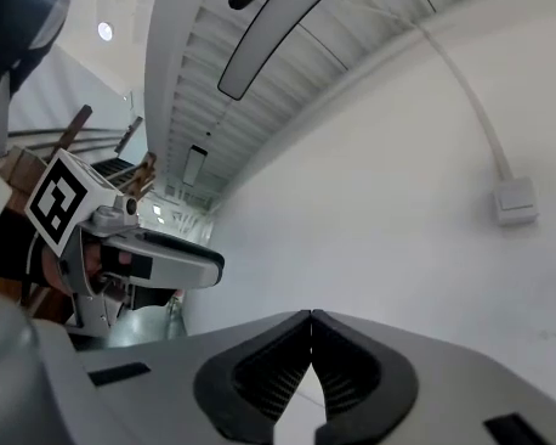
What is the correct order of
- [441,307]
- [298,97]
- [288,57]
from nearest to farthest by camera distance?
1. [441,307]
2. [288,57]
3. [298,97]

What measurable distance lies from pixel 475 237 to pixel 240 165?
2.57 m

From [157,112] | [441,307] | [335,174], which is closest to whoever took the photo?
[441,307]

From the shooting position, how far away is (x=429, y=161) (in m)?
0.38

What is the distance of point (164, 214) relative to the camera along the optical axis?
3343 mm

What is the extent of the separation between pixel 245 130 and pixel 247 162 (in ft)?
1.75

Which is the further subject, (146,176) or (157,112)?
(146,176)

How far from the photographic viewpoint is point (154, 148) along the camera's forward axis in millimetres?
2336

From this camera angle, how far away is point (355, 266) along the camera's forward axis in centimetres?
51.2

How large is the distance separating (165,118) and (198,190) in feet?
5.07

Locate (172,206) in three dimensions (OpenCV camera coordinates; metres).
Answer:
(-2.010, -0.307, 3.372)

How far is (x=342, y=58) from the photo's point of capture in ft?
2.98

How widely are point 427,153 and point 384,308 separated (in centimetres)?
44.3

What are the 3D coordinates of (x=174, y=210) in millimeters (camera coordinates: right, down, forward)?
(-2003, -219, 3410)

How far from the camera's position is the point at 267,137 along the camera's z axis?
185.9 cm

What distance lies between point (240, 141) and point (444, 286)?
217.9 centimetres

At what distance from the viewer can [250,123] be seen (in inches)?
67.45

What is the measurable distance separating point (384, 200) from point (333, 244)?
238mm

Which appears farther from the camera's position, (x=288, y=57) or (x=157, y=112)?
(x=157, y=112)

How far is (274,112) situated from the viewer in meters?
1.52

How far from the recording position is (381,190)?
1.652 ft

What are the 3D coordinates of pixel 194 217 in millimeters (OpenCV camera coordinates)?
(-1646, -107, 3578)

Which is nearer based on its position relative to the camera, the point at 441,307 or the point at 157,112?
the point at 441,307
